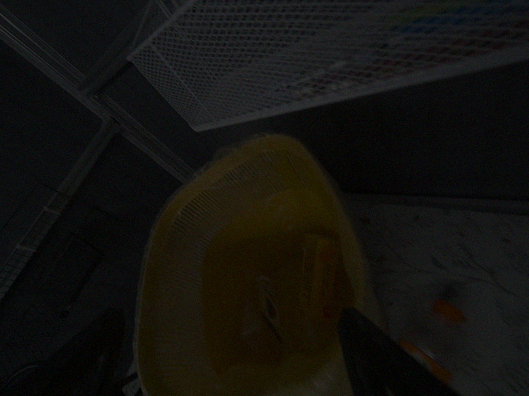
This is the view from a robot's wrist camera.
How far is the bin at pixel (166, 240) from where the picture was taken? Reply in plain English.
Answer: The depth is 33.6 centimetres.
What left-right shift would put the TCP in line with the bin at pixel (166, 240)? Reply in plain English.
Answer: Approximately 9.5 centimetres left.
